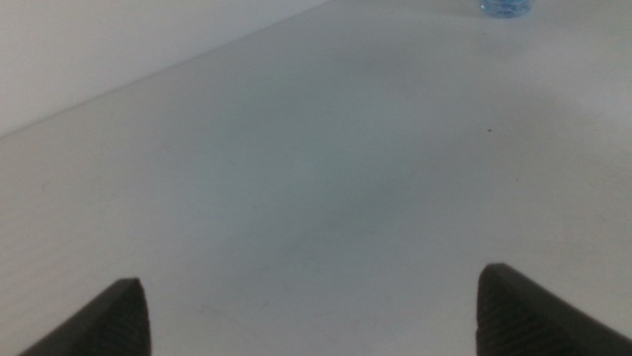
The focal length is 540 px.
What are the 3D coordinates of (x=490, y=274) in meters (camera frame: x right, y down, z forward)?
(0.036, 0.020, 0.113)

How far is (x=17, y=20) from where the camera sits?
536 millimetres

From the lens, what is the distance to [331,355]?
1.154 ft

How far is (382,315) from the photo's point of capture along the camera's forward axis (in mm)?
370

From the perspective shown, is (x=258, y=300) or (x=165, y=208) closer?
(x=258, y=300)

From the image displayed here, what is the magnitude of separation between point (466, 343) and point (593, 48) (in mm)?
403

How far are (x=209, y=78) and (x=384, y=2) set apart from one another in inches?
10.88

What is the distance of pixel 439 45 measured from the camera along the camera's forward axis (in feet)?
2.143

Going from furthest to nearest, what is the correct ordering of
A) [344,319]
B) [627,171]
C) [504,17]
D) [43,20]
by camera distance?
[504,17]
[43,20]
[627,171]
[344,319]

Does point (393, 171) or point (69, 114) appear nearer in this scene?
point (393, 171)

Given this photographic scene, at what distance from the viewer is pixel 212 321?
385mm

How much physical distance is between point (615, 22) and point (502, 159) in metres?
0.283

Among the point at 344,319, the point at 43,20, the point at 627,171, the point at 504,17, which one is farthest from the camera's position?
the point at 504,17

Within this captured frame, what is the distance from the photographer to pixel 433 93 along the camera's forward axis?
1.896 ft

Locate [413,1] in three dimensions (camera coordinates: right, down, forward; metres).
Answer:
(0.135, -0.243, 0.749)

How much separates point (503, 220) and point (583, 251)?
59 millimetres

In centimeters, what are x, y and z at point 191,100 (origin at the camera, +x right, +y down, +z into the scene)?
(-14.4, -8.9, 62.1)

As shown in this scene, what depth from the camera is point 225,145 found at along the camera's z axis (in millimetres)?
556

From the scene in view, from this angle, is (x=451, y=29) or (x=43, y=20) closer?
(x=43, y=20)

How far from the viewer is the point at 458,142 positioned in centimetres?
50.7

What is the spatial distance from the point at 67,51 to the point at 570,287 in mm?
530

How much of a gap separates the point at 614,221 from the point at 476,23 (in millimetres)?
359

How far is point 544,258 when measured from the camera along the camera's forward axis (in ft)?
1.278
